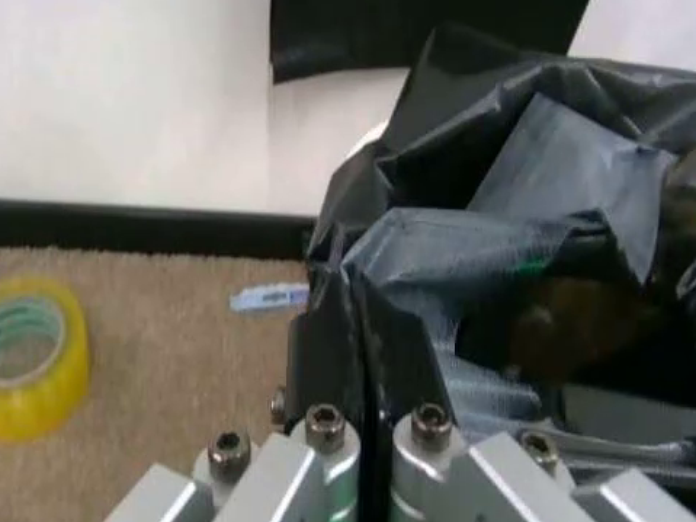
1. Quick one: depth of the point at (470, 498), in m?
It's roughly 0.079 m from the lens.
2. I want to know how far the point at (236, 514) is from the camera. [m]
The depth is 0.068 m.
3. Estimate how far the point at (430, 445) lies from the point at (22, 178) in the physical scene. [m]
That's roughly 0.536 m.
4. From where this photo was taken, how far away is the point at (156, 390), in m?
0.462 m or so.
5. Which of the point at (430, 445) and the point at (336, 29) is at the front, depth-wise?
The point at (430, 445) is nearer the lens.
6. What is the distance between the camera and the point at (22, 178), in m?
It's 0.474 m away.
7. How far are the point at (236, 514) and the point at (470, 498) from each other, in m?
It comes to 0.039 m.
8. Distance from the point at (336, 29) to the point at (648, 34), in m?
Just about 0.368 m.
